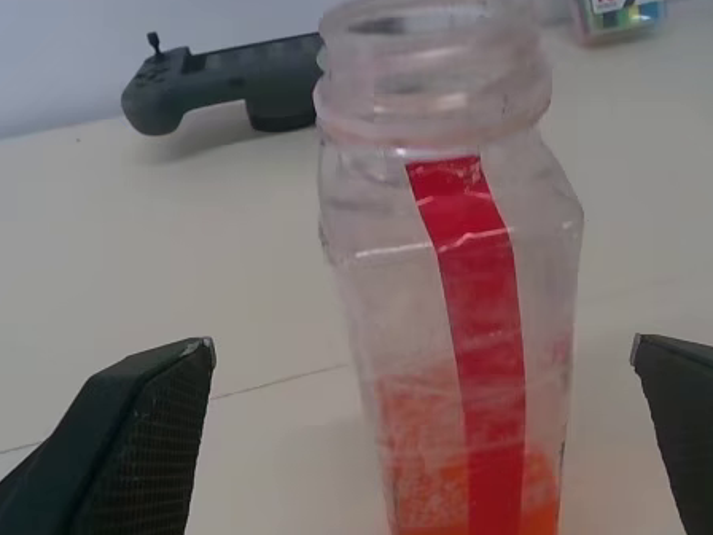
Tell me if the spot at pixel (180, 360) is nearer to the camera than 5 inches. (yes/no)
yes
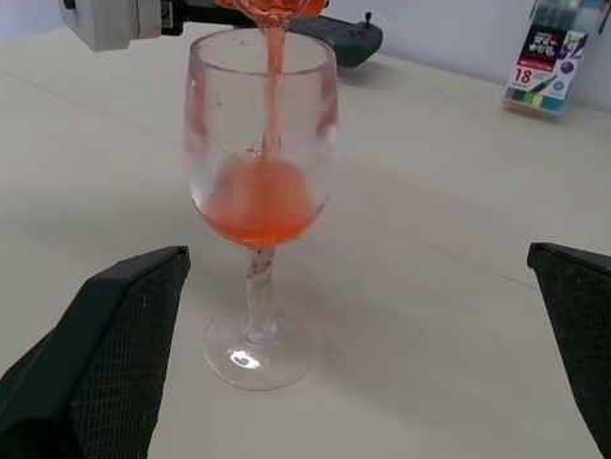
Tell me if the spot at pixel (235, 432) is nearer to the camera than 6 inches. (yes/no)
no
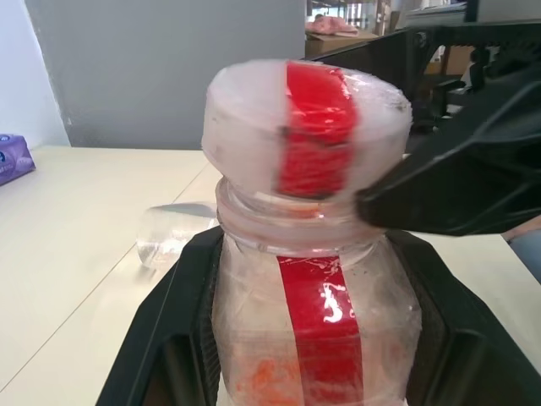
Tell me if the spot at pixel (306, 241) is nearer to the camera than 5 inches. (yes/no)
yes
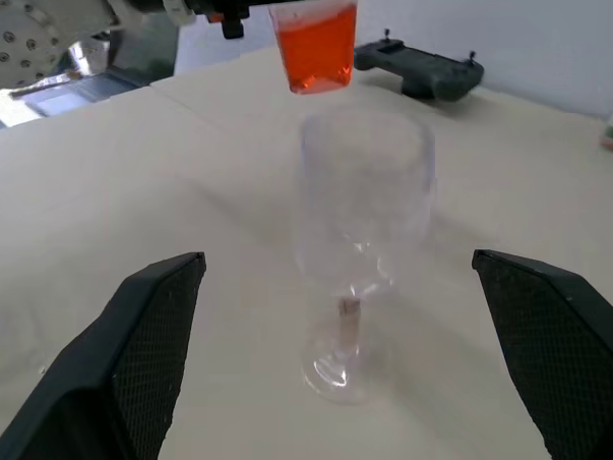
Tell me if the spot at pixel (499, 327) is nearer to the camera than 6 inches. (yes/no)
yes
